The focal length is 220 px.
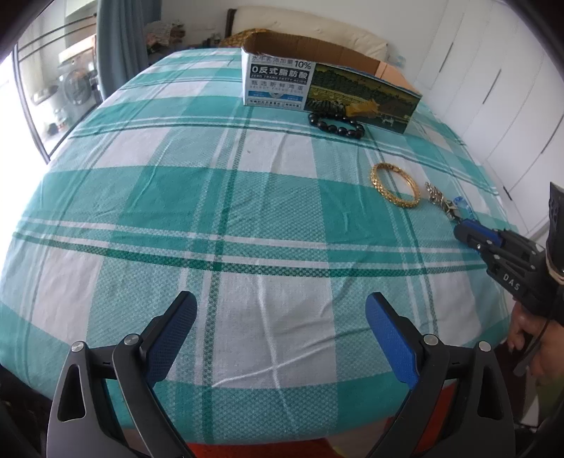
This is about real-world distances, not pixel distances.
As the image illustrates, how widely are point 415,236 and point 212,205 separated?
0.189 metres

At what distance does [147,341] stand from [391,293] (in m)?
0.161

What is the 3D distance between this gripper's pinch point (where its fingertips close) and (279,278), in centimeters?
1.4

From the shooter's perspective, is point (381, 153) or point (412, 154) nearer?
point (381, 153)

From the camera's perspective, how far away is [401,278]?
6.19 inches

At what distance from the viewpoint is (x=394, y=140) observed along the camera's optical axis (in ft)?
0.948

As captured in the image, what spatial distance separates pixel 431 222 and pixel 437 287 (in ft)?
0.265

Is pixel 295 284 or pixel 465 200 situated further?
pixel 465 200

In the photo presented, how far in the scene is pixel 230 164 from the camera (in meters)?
0.195

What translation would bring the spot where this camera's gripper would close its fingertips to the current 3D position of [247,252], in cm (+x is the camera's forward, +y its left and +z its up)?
(1.9, 2.2, 2.2)

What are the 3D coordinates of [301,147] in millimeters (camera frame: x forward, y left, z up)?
(226, -24, 94)

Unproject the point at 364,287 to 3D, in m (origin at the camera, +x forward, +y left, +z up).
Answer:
(0.149, -0.062, -0.040)

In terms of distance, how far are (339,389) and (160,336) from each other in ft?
0.353

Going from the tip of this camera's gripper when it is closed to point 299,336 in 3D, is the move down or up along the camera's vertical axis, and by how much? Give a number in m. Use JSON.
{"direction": "down", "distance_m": 0.029}

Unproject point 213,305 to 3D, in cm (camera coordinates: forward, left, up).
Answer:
(12.5, 4.1, -4.5)

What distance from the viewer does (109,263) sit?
0.405 feet

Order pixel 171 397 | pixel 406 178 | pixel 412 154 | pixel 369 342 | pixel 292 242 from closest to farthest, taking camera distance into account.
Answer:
pixel 171 397, pixel 369 342, pixel 292 242, pixel 406 178, pixel 412 154

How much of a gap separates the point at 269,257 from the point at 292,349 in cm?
6.4

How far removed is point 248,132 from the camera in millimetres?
228

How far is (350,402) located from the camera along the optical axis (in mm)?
102

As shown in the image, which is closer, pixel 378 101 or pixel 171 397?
pixel 171 397

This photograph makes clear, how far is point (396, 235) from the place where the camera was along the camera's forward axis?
0.596 feet

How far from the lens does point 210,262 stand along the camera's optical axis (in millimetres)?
141

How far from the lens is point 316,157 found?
0.724 ft

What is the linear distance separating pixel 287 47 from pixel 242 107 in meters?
0.225

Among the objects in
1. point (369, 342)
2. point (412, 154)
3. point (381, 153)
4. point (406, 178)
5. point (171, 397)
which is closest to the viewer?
point (171, 397)

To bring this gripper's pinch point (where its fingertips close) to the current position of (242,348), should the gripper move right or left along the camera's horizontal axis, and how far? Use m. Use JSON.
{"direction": "left", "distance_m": 0.022}
